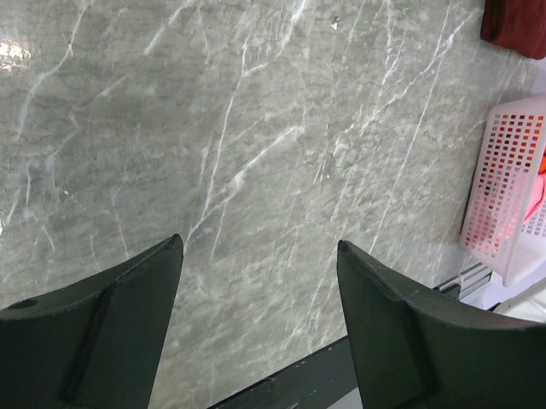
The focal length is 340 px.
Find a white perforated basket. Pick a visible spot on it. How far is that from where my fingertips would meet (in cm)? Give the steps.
Where the fingertips would meet: at (258, 246), depth ≈ 14.9 cm
White perforated basket: at (510, 247), depth ≈ 56.3 cm
Forward = object depth - fingertip depth = 56.3 - 14.9 = 41.4 cm
Right of the fingertips ≈ 41.3 cm
Down from the fingertips ≈ 5.2 cm
Straight-line distance = sqrt(forward^2 + right^2 + down^2) = sqrt(41.4^2 + 41.3^2 + 5.2^2) = 58.7 cm
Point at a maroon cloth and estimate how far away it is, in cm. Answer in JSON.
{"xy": [513, 23], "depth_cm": 51.3}
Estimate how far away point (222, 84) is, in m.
0.283
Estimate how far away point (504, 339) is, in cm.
4.4
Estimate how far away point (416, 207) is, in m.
0.532
